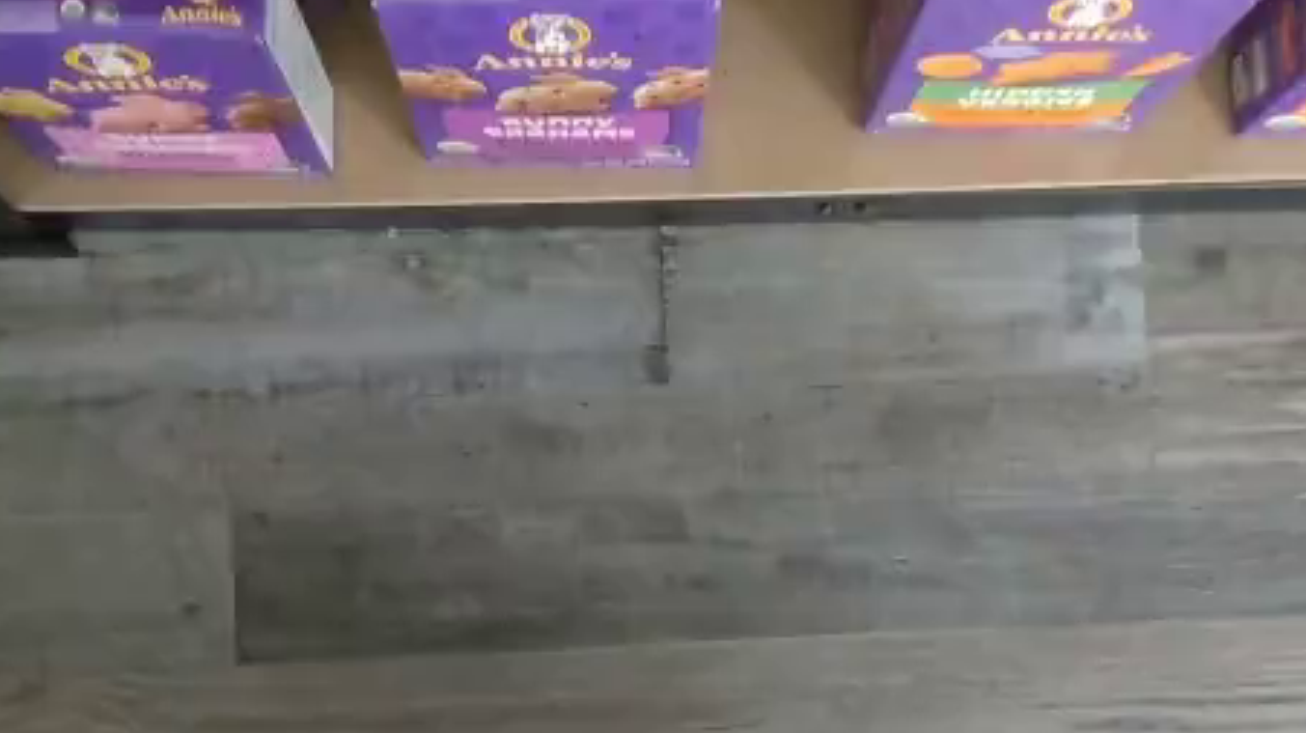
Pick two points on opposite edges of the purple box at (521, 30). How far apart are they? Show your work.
True span ≈ 13.6 cm
Opposite edges: (386, 30), (716, 30)
Span in the image = 716 − 386 = 330 px
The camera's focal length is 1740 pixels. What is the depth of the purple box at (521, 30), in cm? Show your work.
Distance = focal length × true span / span in the image = 1740 × 13.6 / 330 = 71.7 cm
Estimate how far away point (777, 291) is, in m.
0.960
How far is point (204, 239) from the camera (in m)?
0.960
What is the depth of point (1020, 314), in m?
0.961
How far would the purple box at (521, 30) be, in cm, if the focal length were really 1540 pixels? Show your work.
Distance = focal length × true span / span in the image = 1540 × 13.6 / 330 = 63.5 cm
